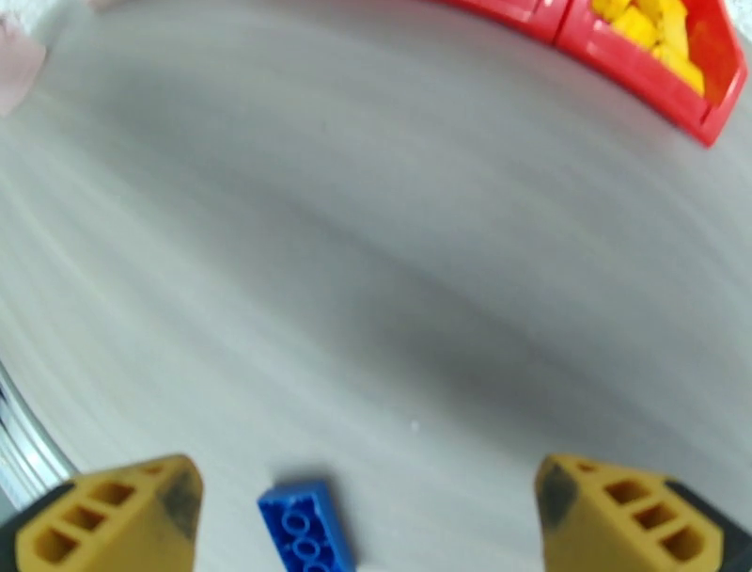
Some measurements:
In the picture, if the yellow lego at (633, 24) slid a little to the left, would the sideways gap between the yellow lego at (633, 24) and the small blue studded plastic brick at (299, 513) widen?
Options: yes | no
no

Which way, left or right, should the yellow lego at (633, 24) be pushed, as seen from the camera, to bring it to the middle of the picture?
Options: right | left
left

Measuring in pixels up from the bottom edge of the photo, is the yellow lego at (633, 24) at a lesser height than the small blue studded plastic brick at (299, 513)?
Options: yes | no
no

